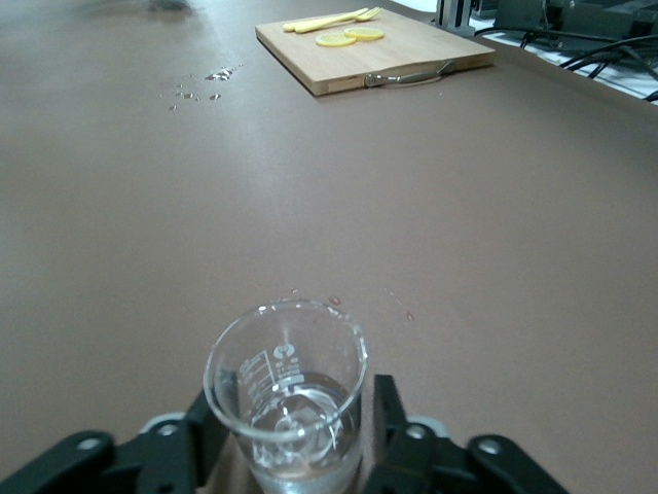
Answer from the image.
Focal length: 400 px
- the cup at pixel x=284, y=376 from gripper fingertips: 1.1 inches
